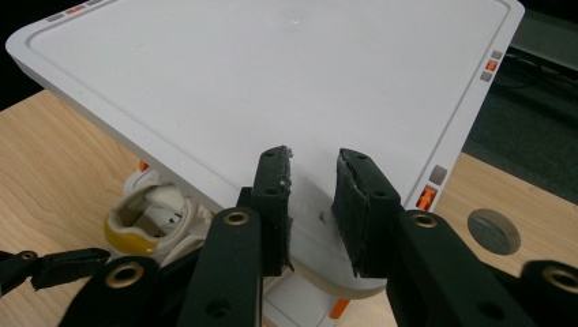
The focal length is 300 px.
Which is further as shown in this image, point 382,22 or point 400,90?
point 382,22

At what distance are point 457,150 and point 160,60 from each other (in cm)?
15.9

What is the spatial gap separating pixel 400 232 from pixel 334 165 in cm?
5.0

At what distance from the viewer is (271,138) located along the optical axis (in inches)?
4.90

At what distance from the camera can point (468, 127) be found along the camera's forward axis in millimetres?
137

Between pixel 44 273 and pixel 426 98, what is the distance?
24.2 cm

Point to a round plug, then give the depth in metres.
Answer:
(494, 230), 0.295 metres

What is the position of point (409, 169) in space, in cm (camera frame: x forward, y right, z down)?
(12.2, 5.0, 0.3)

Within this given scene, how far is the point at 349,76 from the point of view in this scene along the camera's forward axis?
16.3 centimetres

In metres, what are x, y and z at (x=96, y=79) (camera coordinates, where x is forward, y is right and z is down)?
(0.154, -0.101, -0.044)

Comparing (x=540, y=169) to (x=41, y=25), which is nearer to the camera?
(x=41, y=25)

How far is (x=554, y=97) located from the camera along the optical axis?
141.0 centimetres

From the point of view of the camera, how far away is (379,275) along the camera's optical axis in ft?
0.25

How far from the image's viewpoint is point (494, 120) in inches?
51.29

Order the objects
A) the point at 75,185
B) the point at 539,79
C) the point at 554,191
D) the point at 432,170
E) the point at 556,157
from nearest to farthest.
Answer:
the point at 432,170 < the point at 75,185 < the point at 554,191 < the point at 556,157 < the point at 539,79

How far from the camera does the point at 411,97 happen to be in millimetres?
149

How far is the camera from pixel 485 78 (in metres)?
0.16

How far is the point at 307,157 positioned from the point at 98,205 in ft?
0.89
